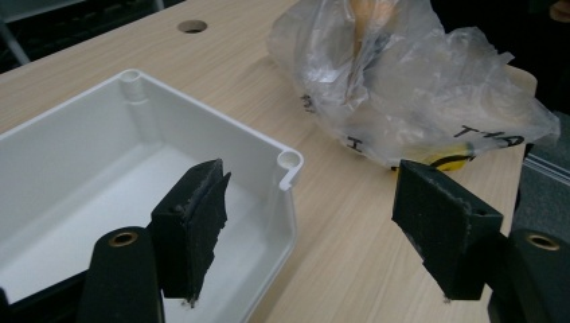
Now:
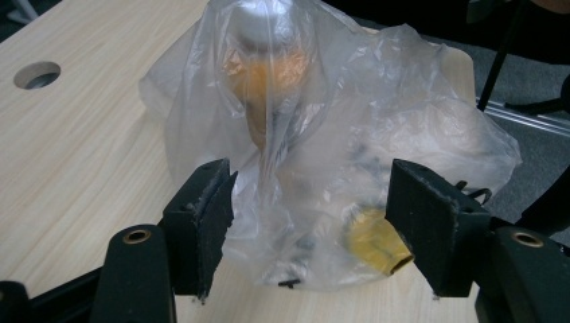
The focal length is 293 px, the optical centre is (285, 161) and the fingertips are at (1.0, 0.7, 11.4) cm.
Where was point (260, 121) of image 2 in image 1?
[360, 33]
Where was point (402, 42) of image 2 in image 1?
[471, 39]
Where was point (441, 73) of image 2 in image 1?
[501, 68]
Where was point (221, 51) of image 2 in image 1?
out of view
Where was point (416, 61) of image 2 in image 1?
[481, 58]
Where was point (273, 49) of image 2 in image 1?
out of view
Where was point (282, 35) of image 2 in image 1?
out of view
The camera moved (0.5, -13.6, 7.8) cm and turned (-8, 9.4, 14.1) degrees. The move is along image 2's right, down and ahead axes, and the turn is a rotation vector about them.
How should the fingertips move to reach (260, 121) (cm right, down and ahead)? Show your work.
In image 1: (360, 33)
Lens distortion: small
Corrected for the turn = (360, 33) rotated by (8, -9.4, -14.1) degrees = (274, -25)
Disparity in y = -25 - 121 = -146 px
Pixels from centre = -25 - 161 = -186 px
Depth = (focal length * move down - pixels from centre * move ahead) / disparity = (293 * (-13.6) - (-186) * 7.8) / (-146) = (-3984.8 - (-1450.8)) / (-146) = -2534 / (-146) = 17.4 cm
Right of the camera = (x - centre x) * depth / focal length = (260 - 285) * 17.4 / 293 = -1.5 cm
Down from the camera = (y - centre y) * depth / focal length = (121 - 161) * 17.4 / 293 = -2.4 cm
Offset = (right, down, depth) - fingertips = (-1.5, -2.4, 17.4) - (1.0, 0.7, 11.4) = (-2.5, -3.1, 6.0) cm
If I closed now, would that point be between the fingertips? no
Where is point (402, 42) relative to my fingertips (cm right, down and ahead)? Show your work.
In image 1: (471, 39)
Lens distortion: small
Corrected for the turn = (471, 39) rotated by (8, -9.4, -14.1) degrees = (382, -37)
Disparity in y = -37 - 42 = -79 px
Pixels from centre = -37 - 161 = -198 px
Depth = (focal length * move down - pixels from centre * move ahead) / disparity = (293 * (-13.6) - (-198) * 7.8) / (-79) = (-3984.8 - (-1544.4)) / (-79) = -2440.4 / (-79) = 30.9 cm
Right of the camera ~ 12.5 cm
Down from the camera ~ -12.7 cm
Offset = (right, down, depth) - fingertips = (12.5, -12.7, 30.9) - (1.0, 0.7, 11.4) = (11.5, -13.4, 19.5) cm
If I closed now, would that point be between the fingertips? no
